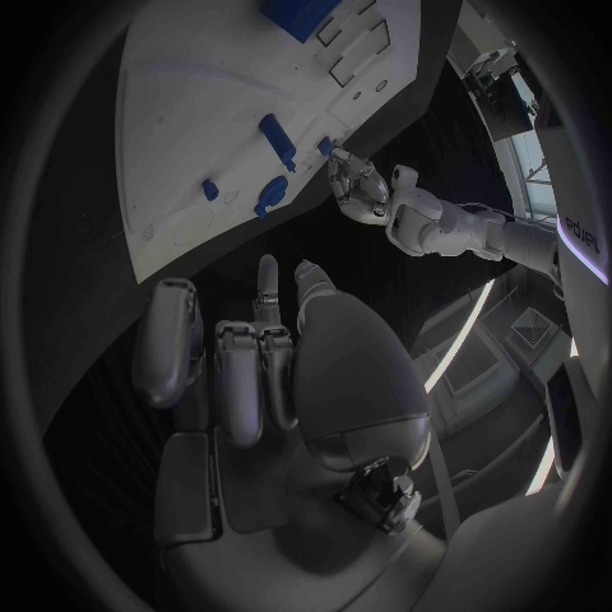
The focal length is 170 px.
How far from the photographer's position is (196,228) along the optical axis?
0.710ft

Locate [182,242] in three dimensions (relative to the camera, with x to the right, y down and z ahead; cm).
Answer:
(-17.5, -7.4, 21.3)

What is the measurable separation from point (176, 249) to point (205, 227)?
0.053m

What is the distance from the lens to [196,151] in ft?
0.328

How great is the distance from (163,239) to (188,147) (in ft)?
0.394

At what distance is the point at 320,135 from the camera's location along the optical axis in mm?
227

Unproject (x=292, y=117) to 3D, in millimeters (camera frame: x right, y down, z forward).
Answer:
(-10, -168, 149)

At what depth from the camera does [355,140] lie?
351mm

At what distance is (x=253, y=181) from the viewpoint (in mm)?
216

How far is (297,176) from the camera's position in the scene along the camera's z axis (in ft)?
1.077

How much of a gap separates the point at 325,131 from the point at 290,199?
215 millimetres

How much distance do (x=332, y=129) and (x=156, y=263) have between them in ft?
1.046

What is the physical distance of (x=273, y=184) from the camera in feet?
0.887

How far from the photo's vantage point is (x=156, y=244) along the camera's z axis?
16.2 cm

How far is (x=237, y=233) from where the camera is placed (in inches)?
15.24

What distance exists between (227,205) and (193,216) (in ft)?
0.207

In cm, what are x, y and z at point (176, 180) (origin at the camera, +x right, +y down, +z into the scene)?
(-10.4, -8.3, 10.7)

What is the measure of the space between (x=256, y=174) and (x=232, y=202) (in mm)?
57
